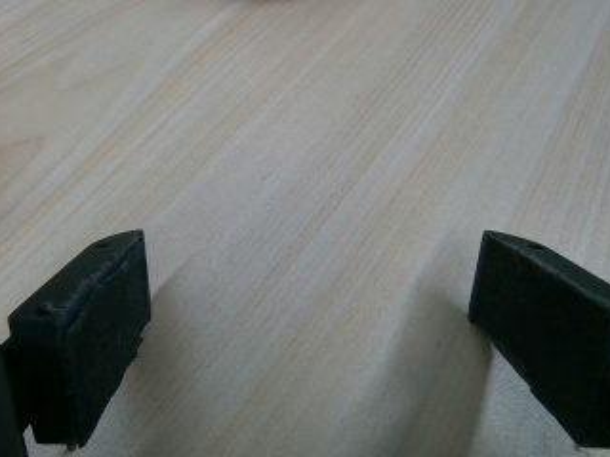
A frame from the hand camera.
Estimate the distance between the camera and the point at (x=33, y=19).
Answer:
5.9 in
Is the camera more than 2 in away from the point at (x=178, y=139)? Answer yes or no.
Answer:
yes
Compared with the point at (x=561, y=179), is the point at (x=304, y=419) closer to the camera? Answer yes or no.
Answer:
yes
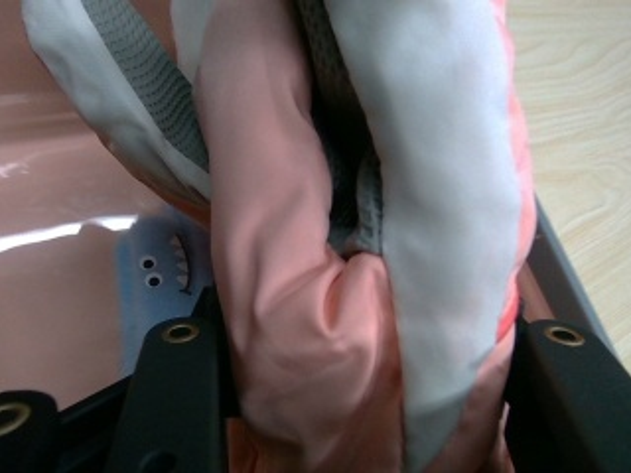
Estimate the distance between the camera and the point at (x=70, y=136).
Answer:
6.6 in
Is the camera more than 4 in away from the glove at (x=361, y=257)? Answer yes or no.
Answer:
no
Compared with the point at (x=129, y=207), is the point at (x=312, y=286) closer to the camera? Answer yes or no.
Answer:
yes
